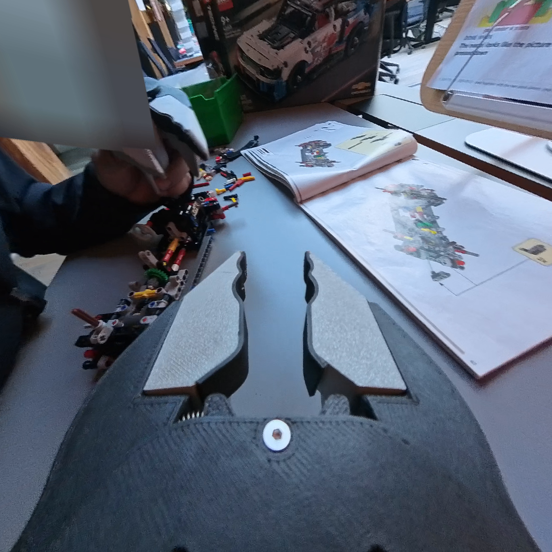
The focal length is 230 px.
* **nearest to cam (the point at column 365, row 37|the grey tabletop located at column 268, row 227):** grey tabletop located at column 268, row 227
* **nearest to cam (the point at column 401, row 352|the black brick-built chassis located at column 179, row 227):** point at column 401, row 352
* **nearest to cam (the point at column 295, row 107|the point at column 182, row 287):** point at column 182, row 287
* **nearest to cam (the point at column 542, row 49|the point at column 55, row 234):** point at column 542, row 49
* **the point at column 116, row 337 distance to camera (cm):** 18
* **spatial distance the black brick-built chassis located at column 179, row 227 to the point at column 55, row 234 (cm):** 21
